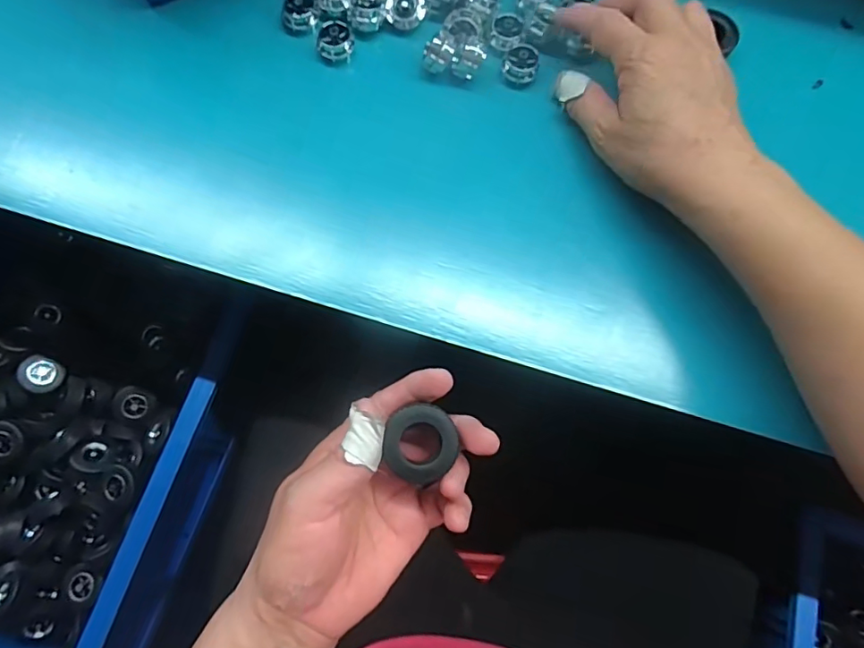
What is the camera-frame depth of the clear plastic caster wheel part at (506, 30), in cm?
34.7
